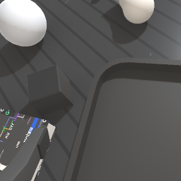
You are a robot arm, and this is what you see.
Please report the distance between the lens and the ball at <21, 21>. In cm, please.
around 25.4cm
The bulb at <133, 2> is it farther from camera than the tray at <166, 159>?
yes
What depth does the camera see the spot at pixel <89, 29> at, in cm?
around 28.8cm
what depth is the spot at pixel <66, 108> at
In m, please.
around 0.235m
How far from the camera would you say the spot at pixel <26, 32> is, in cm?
around 26.2cm
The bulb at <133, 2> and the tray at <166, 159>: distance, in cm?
around 19.0cm
